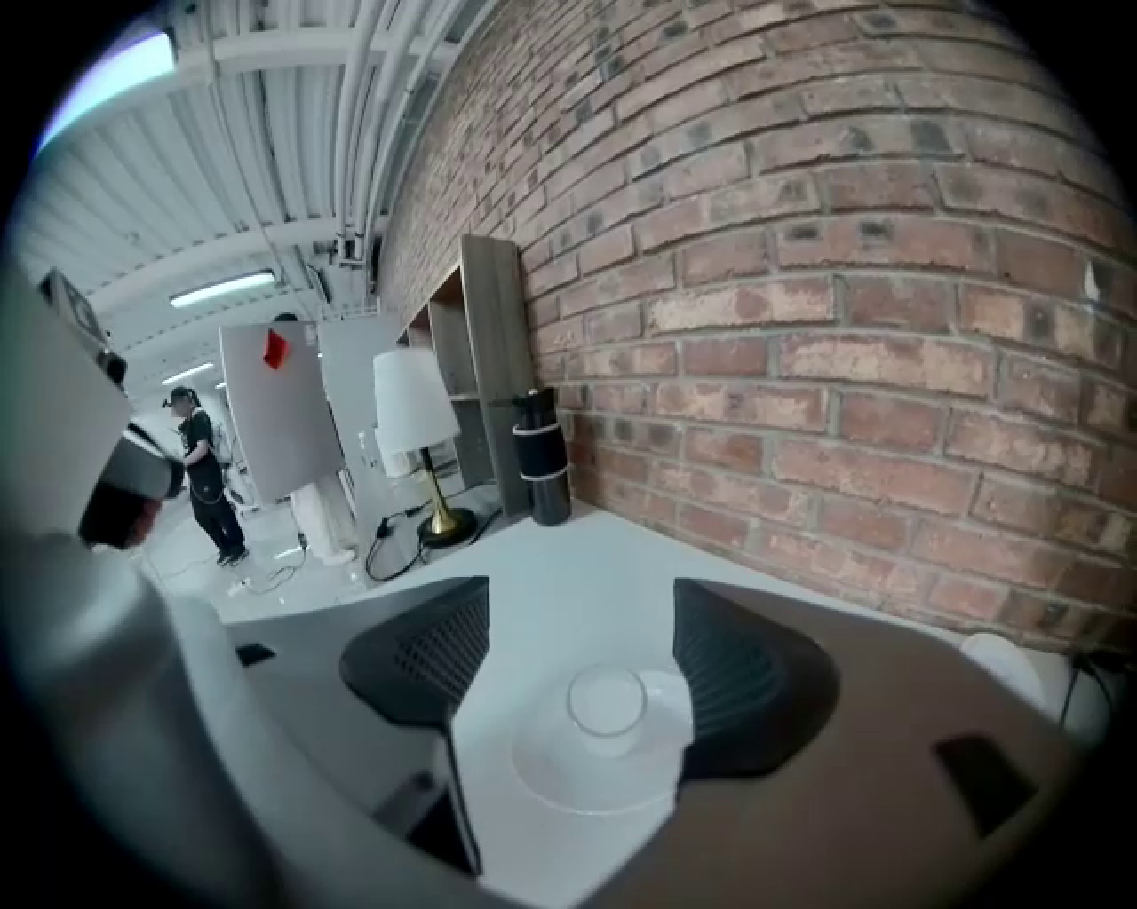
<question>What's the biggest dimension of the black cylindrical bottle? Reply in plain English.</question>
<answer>I'd say 9.9 in.</answer>
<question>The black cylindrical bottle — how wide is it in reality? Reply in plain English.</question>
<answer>My estimate is 3.4 in.</answer>
